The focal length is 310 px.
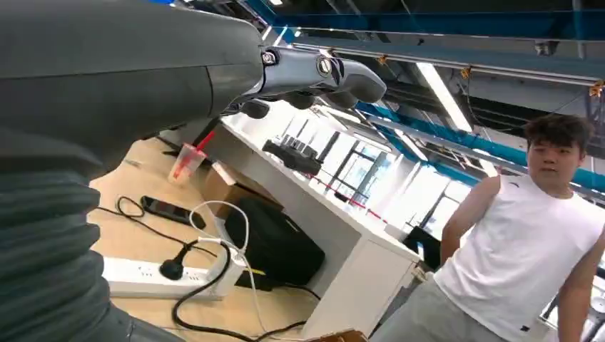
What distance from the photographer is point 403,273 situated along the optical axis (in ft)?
2.169
